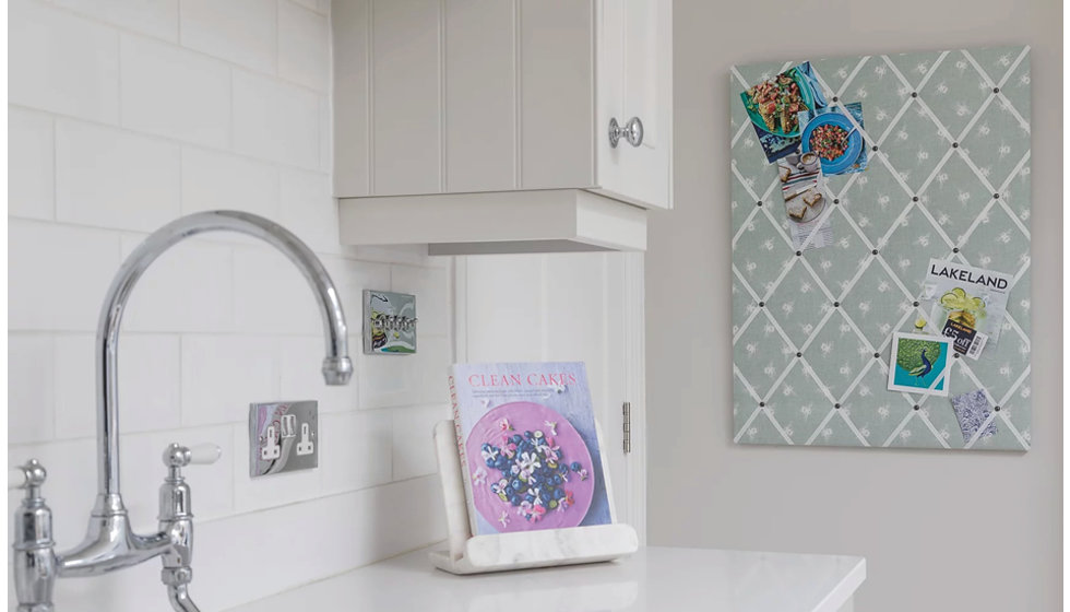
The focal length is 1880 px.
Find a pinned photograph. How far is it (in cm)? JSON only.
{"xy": [804, 199], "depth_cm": 320.3}
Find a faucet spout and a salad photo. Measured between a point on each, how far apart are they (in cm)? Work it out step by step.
Faucet spout: pixel (109, 499), depth ≈ 183.5 cm
Salad photo: pixel (782, 108), depth ≈ 321.1 cm
Gap across the image ≈ 99.1 cm
Depth gap = 321.1 - 183.5 = 137.6 cm
Total distance = sqrt(gap across the image^2 + depth gap^2) = sqrt(99.1^2 + 137.6^2) = 169.6 cm
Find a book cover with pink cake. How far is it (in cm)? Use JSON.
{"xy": [528, 447], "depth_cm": 231.6}
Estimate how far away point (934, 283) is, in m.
3.14
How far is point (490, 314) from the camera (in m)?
2.61
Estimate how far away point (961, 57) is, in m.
3.11
